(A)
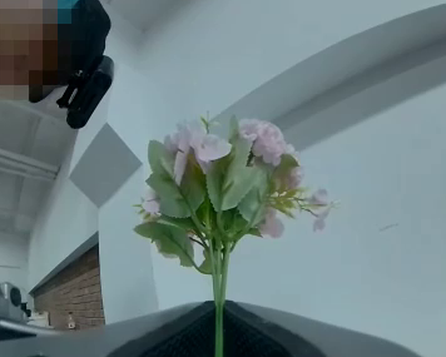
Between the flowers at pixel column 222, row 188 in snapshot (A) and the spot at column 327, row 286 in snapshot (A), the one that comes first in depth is the flowers at pixel column 222, row 188 in snapshot (A).
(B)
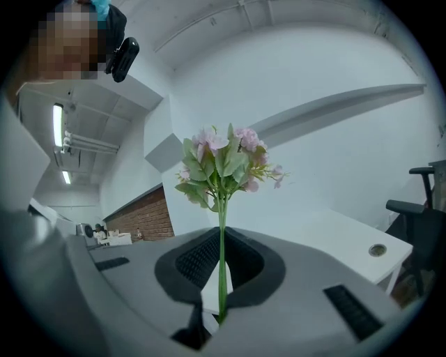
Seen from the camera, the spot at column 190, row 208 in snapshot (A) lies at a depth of 120 millimeters.
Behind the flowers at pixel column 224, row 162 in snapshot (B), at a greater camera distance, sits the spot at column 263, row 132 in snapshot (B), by 604 millimeters.
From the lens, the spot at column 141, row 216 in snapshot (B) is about 1352 millimeters away.
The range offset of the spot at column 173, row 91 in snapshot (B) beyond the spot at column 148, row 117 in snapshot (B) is 140 millimeters.
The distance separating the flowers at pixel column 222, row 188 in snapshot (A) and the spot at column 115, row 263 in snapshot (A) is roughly 679 millimeters.
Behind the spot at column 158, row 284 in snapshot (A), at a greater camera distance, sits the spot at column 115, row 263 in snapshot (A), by 135 millimeters.
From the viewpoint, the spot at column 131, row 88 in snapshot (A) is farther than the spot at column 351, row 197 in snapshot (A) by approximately 422 millimeters.
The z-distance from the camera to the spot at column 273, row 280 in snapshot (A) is 456 millimeters.
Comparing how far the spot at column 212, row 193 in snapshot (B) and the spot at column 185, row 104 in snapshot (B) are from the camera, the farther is the spot at column 185, row 104 in snapshot (B).
